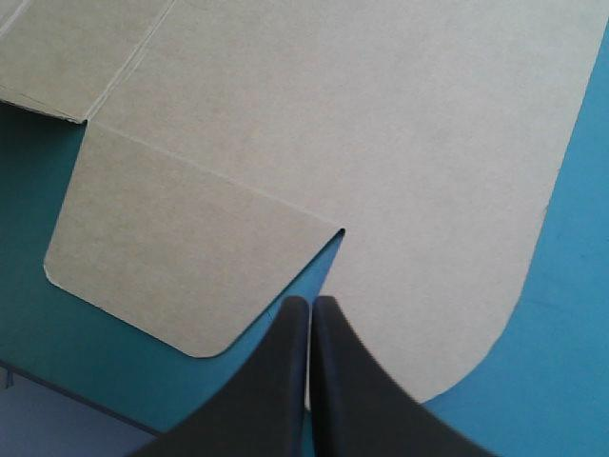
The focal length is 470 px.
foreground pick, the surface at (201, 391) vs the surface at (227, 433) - The surface at (227, 433).
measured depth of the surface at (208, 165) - 0.29 m.
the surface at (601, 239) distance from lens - 0.27 m.
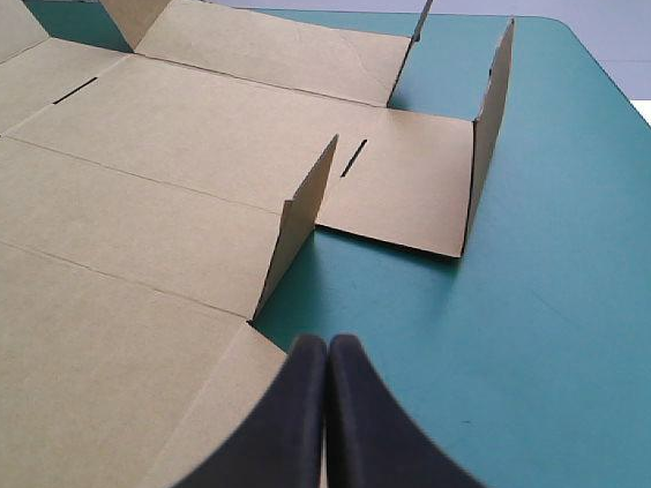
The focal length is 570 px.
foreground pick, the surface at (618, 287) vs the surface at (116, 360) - The surface at (116, 360).
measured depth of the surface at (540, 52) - 0.64 m.
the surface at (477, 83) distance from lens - 0.57 m.
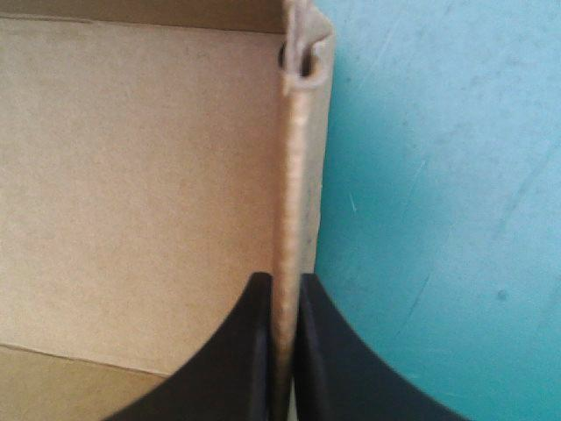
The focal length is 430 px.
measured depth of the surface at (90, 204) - 0.22 m.
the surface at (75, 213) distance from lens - 0.22 m.
